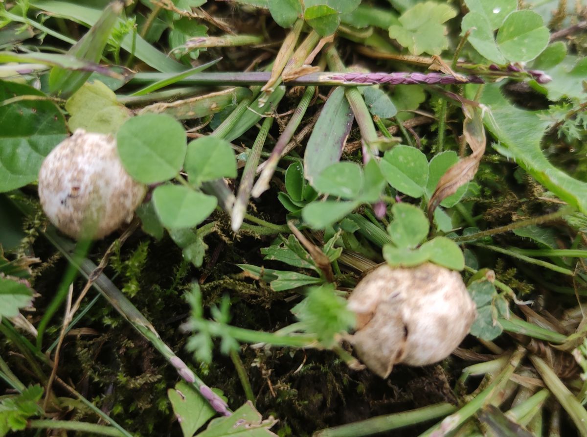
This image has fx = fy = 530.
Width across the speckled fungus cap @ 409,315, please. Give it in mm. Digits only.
14
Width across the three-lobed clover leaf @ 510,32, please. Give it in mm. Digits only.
13
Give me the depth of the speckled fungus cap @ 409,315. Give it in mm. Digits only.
58
